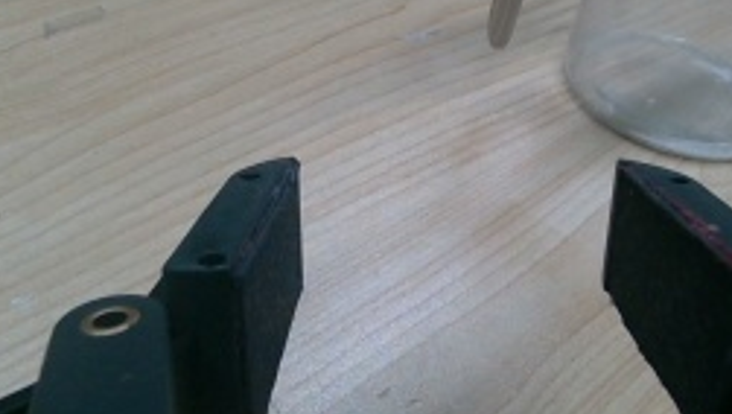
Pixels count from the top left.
[INFO] true distance point (83,383) to point (692,400): 3 in
[INFO] point (669,371) observed depth: 3 in
[INFO] closer to viewer point (83,383) vs point (698,330): point (83,383)
[INFO] point (240,263) depth from viewpoint: 3 in
